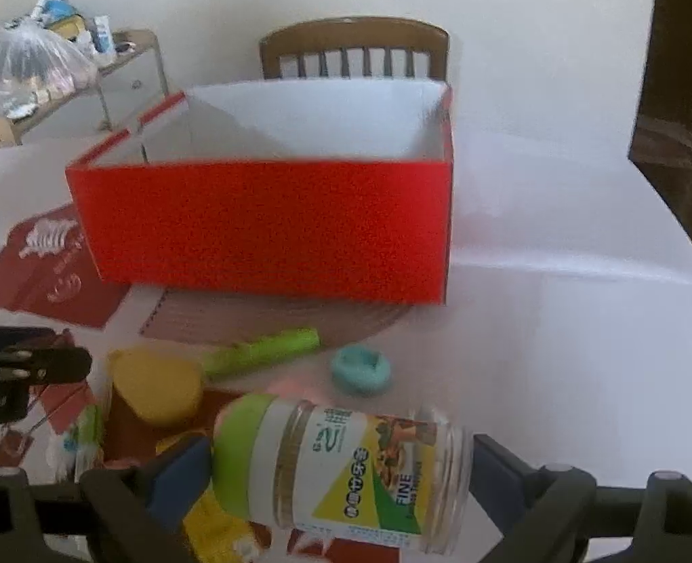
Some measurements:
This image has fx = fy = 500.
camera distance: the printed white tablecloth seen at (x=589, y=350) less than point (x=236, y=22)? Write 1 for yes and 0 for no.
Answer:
1
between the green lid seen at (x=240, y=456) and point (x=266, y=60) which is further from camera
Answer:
point (x=266, y=60)
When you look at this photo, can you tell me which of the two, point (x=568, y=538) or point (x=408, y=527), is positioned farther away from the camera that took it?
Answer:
point (x=408, y=527)
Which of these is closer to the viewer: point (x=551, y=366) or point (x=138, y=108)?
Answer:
point (x=551, y=366)
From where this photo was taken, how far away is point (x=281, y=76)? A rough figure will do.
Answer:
approx. 118 cm
